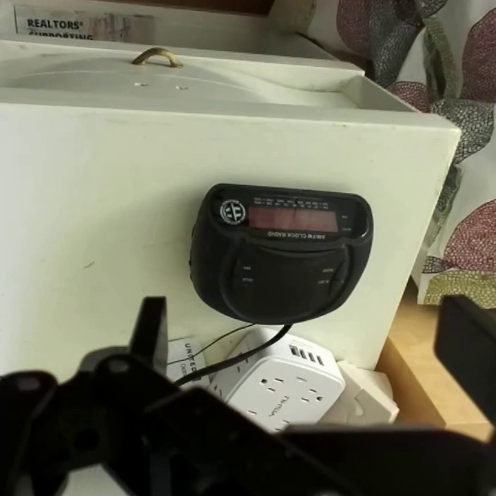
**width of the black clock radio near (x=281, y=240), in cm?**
13.2 centimeters

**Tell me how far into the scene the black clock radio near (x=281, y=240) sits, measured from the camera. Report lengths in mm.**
359 millimeters

